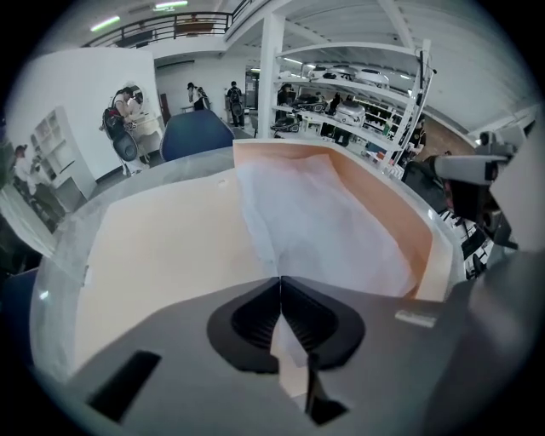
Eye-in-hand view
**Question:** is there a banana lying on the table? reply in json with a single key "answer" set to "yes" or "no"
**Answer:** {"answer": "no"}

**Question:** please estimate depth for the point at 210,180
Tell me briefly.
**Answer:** Looks like 21.6 cm.

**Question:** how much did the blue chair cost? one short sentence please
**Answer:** i can't tell what the chair cost from a photo.

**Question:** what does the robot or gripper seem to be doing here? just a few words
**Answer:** handling thin sheet material on a table

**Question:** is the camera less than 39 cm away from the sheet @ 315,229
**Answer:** Yes

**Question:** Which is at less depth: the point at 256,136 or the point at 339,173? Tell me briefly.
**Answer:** The nearer one is the point at 339,173.

